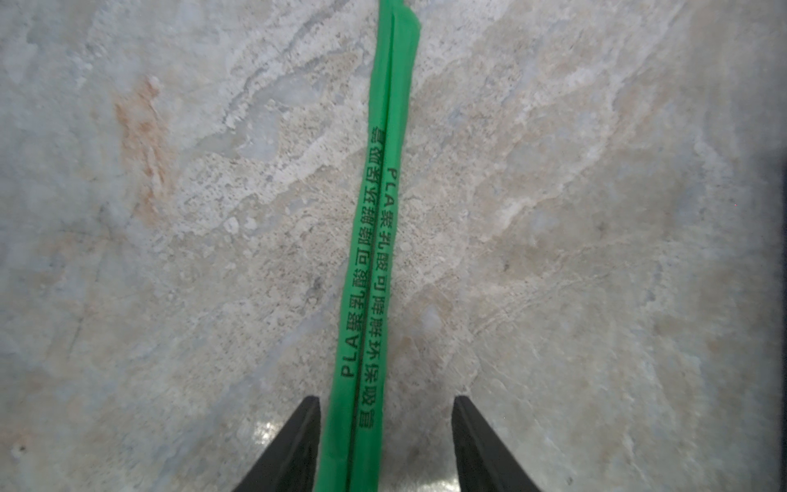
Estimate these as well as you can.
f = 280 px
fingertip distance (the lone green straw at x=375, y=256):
2 in
